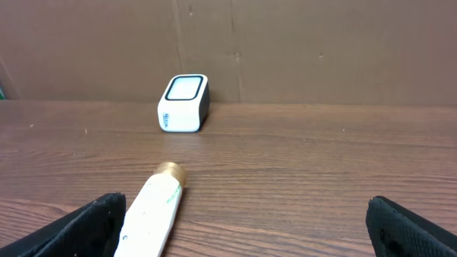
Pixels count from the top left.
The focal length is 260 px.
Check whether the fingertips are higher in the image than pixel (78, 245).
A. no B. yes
B
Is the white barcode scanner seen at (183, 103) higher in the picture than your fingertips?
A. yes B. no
A
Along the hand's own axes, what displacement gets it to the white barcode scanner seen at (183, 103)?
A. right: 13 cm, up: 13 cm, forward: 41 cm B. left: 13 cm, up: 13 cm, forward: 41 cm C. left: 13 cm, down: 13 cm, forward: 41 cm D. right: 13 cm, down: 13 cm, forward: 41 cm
C
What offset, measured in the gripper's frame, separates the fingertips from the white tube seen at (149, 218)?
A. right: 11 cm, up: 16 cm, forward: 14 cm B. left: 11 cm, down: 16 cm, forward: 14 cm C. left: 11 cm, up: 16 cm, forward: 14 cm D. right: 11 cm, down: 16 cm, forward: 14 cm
B
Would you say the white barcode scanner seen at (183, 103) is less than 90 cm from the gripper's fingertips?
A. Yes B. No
A
